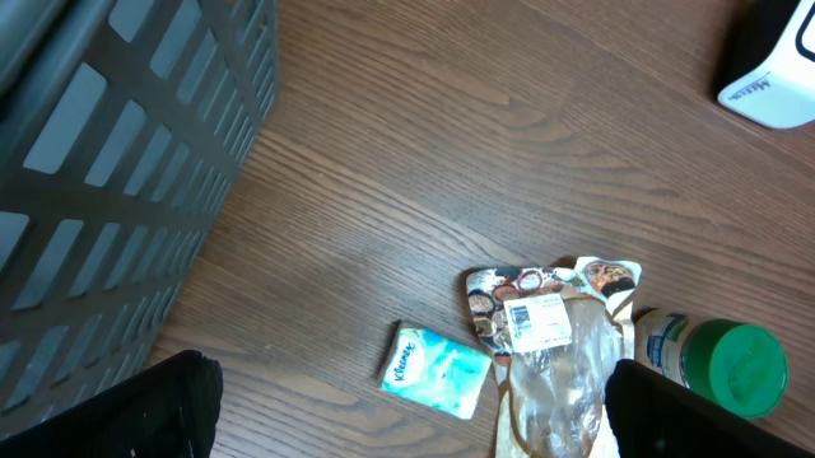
**If I'm the end effector, what's the offset to the grey basket near x=140, y=76 from my fingertips? Give it in cm.**
left by 7.2, up by 6.1, forward by 4.8

**how far is the glossy teal tissue pack near x=434, y=369 in front of gripper along the direction its pointing
Give it in cm. Just the number.**
16.1

**Would you need to slide right to line up with the glossy teal tissue pack near x=434, y=369? (Y/N)**
Y

**how far forward must the claw go to be level with the green-lidded jar near x=720, y=355
Give it in cm. Just the number.**
15.0

**Tell me which way, left or right, the TCP should go for the green-lidded jar near x=720, y=355.**
right

